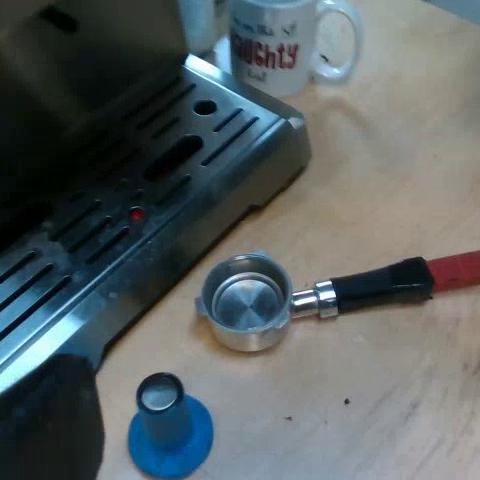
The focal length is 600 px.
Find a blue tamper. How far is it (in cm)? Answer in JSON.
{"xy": [168, 425], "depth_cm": 32.3}
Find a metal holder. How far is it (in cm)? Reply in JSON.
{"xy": [245, 304], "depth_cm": 41.3}
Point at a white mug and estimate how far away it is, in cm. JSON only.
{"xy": [284, 40], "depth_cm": 52.5}
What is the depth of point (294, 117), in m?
0.48
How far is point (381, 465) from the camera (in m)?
0.37
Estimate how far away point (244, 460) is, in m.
0.37
